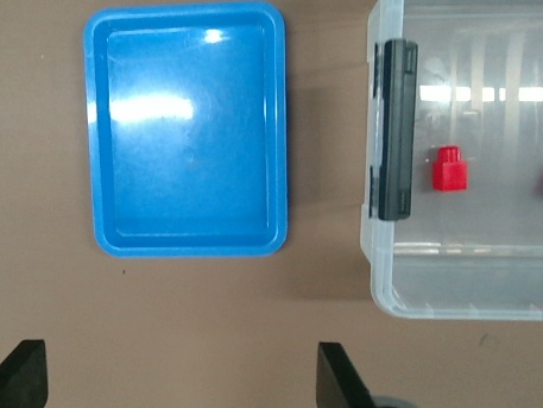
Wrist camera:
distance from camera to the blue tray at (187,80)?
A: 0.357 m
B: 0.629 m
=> B
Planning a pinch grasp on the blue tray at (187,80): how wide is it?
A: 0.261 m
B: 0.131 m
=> A
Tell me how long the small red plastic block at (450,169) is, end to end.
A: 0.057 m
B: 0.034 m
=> A
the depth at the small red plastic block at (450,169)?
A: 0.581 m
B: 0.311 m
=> A
